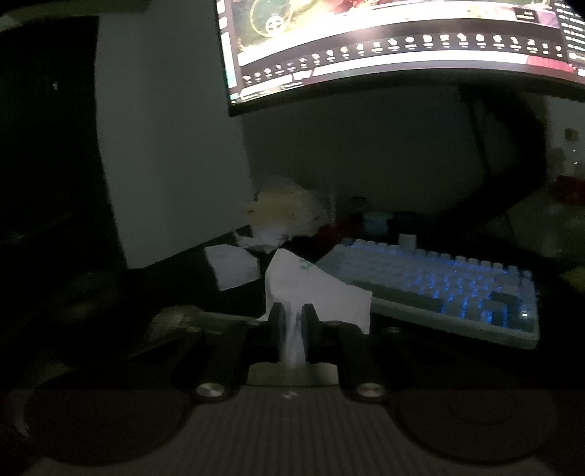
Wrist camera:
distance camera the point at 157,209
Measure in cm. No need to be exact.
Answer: 107 centimetres.
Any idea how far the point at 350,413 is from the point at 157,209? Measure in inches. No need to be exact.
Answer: About 47 inches.
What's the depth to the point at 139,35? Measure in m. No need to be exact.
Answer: I'd estimate 0.77 metres.
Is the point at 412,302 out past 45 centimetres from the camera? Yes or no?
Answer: No.
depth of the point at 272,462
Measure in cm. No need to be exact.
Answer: 4 centimetres.
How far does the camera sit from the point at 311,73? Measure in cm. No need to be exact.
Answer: Approximately 28 centimetres.
